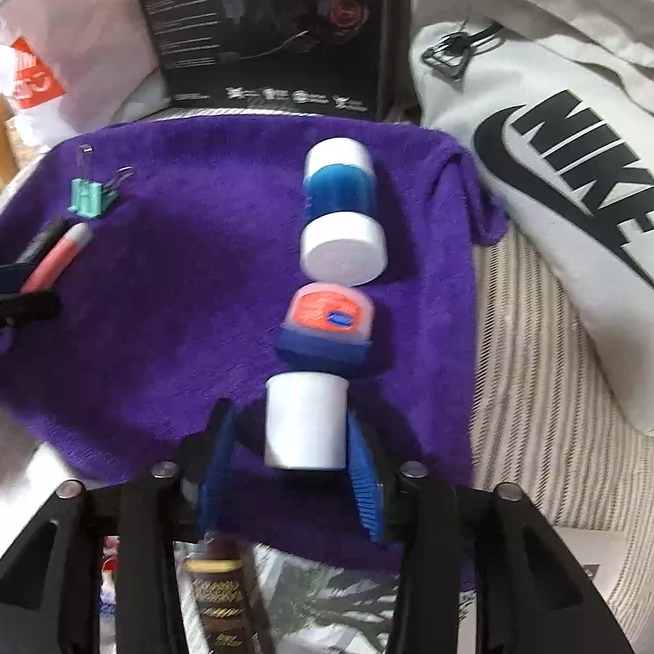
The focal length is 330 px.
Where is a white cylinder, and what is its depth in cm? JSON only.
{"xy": [307, 420], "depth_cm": 9.8}
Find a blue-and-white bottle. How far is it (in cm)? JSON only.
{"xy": [344, 213], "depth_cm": 12.7}
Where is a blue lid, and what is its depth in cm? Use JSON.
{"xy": [328, 325], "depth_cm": 12.2}
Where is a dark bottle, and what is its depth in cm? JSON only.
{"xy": [219, 596], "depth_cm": 9.2}
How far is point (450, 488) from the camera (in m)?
0.07
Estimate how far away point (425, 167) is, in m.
0.15
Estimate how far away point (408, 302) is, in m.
0.14
